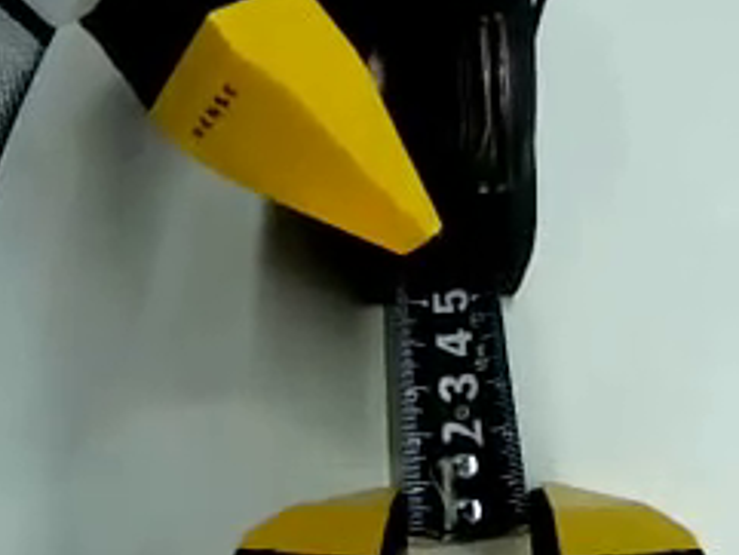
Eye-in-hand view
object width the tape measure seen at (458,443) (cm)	2
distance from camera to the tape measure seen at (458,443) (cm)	11
